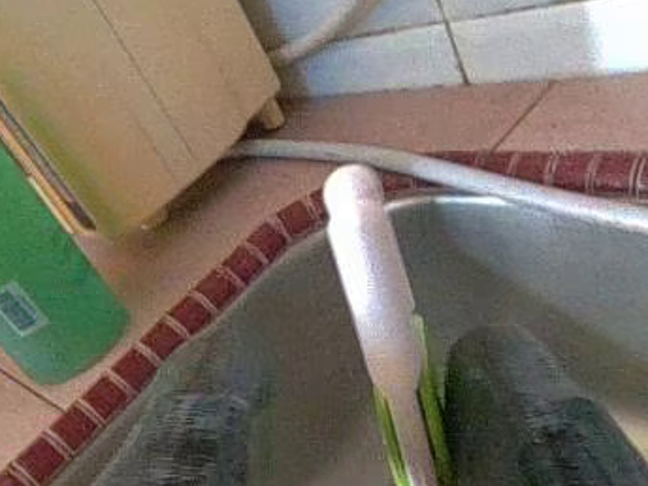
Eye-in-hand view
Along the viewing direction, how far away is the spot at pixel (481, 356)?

0.092 metres.

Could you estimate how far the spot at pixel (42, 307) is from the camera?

0.342 metres.

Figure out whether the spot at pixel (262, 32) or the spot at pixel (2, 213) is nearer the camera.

The spot at pixel (2, 213).

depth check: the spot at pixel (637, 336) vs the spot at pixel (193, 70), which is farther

The spot at pixel (193, 70).

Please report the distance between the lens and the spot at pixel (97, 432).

0.332 metres.

